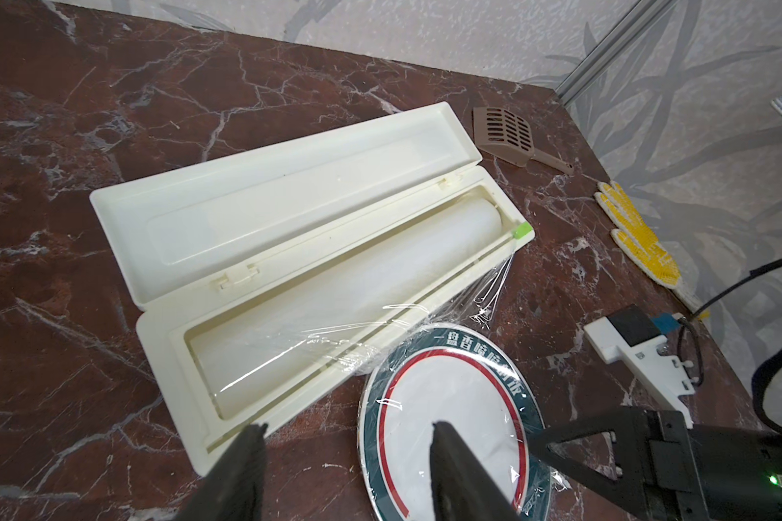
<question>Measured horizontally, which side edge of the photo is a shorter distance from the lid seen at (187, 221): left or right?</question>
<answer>left</answer>
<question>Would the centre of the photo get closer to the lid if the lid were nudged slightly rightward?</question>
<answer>yes</answer>
